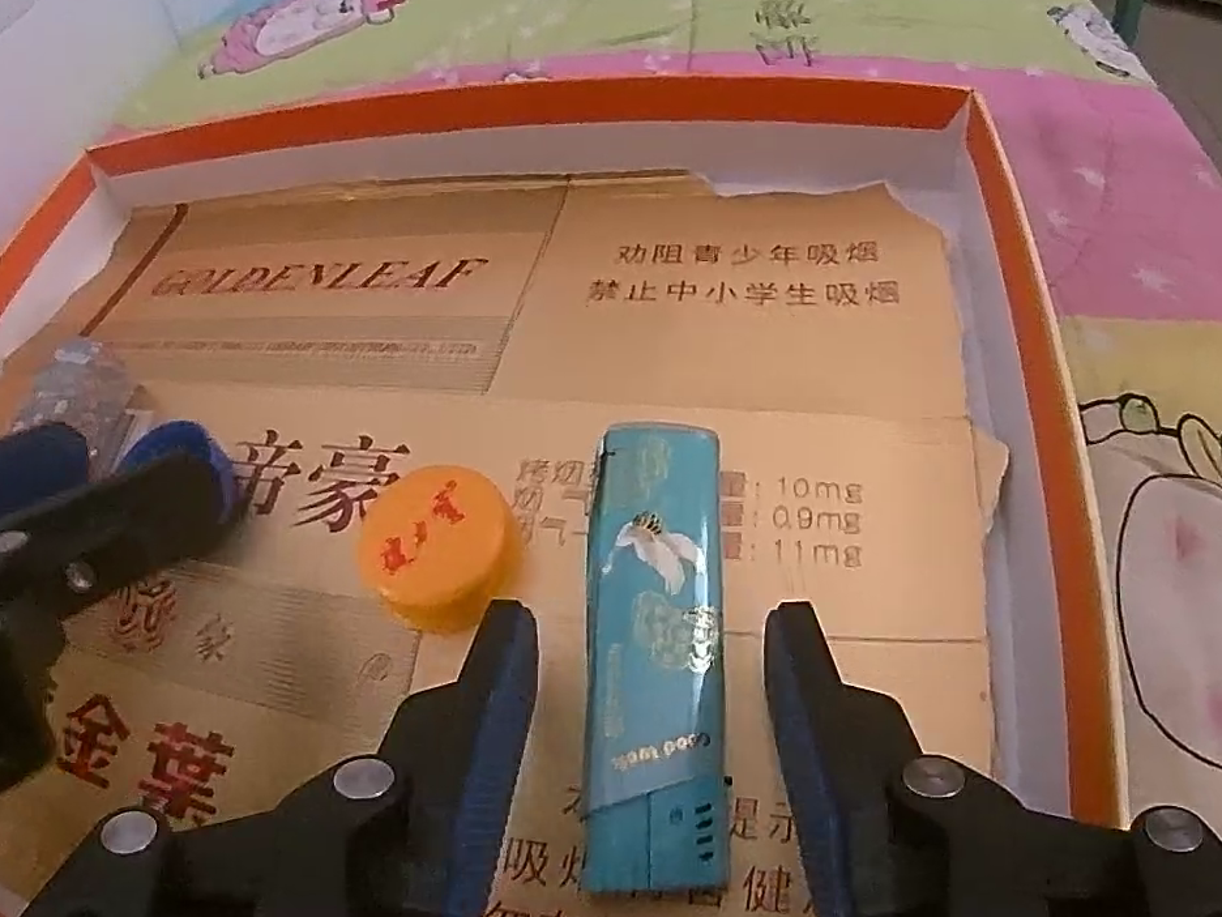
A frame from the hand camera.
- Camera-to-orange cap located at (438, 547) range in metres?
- 0.137 meters.
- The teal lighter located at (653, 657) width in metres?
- 0.022 meters.
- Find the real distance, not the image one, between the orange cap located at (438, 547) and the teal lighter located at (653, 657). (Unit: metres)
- 0.043 meters.
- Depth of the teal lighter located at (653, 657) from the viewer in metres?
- 0.124 meters.
